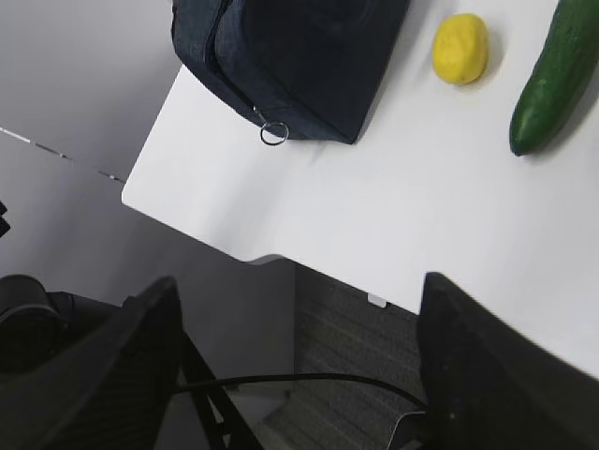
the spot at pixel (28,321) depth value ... 0.415 m
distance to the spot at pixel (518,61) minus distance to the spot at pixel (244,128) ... -0.242 m
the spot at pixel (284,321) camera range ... 1.465 m
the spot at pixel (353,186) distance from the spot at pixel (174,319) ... 0.360 m
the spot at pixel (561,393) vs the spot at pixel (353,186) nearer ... The spot at pixel (561,393)
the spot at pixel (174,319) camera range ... 0.112 m
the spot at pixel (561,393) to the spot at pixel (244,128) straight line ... 0.584 m
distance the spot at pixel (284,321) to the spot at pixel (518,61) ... 1.207 m
